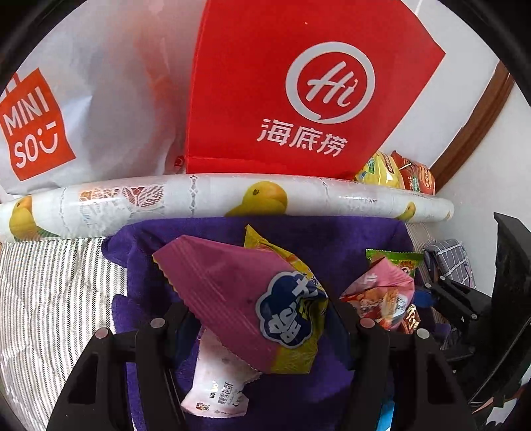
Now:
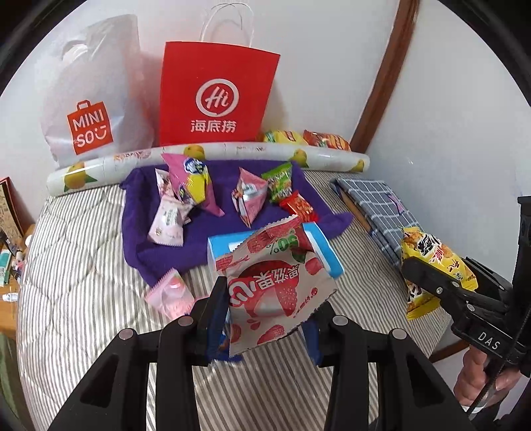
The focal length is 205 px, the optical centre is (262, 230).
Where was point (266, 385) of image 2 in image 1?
out of view
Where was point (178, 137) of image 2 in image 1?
[227, 149]
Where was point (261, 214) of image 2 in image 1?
hidden
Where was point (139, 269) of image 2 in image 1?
out of view
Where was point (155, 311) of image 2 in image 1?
out of view
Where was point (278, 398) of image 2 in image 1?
out of view
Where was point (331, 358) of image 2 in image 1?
on the gripper
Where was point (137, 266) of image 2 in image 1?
out of view
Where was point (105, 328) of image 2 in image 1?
out of view
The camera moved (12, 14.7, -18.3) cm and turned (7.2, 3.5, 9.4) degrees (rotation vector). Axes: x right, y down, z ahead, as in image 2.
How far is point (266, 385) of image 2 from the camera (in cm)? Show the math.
In image 1: out of view, so can't triangulate
Depth by eye ~ 18.2 cm
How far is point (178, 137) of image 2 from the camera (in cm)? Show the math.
In image 1: (227, 149)
Lens distortion: too large to triangulate
Depth by eye ~ 37.0 cm
